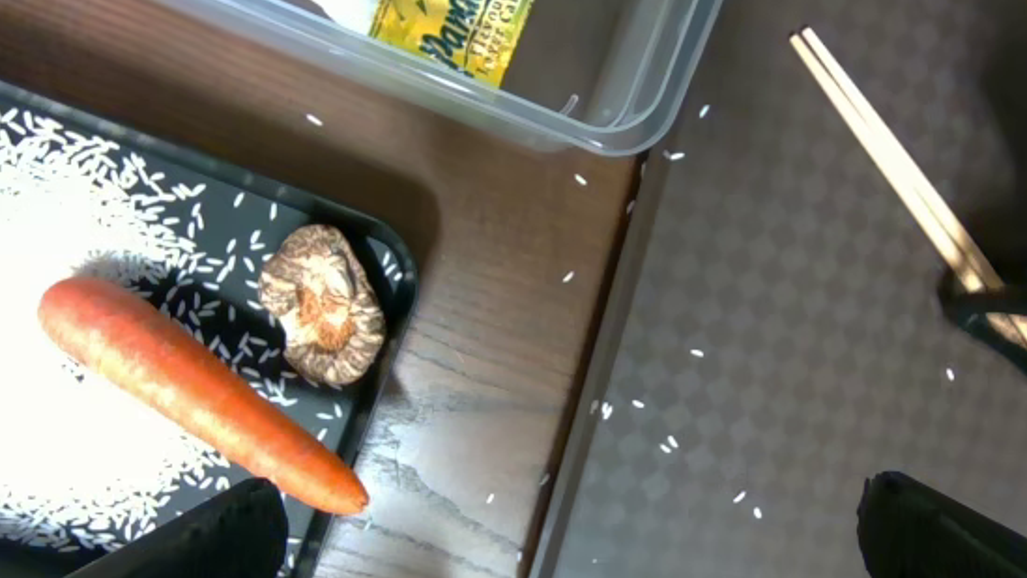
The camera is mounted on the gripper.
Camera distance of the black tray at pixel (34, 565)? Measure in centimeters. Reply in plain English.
The black tray at pixel (34, 565) is at a depth of 23.9 centimeters.

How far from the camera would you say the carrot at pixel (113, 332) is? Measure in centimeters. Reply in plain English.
In this image, the depth of the carrot at pixel (113, 332) is roughly 20.7 centimeters.

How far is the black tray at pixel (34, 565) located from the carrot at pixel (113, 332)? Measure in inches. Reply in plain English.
Between the black tray at pixel (34, 565) and the carrot at pixel (113, 332), the distance is 4.5 inches.

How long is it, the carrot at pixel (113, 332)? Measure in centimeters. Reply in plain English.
Measured end to end, the carrot at pixel (113, 332) is approximately 13.2 centimeters.

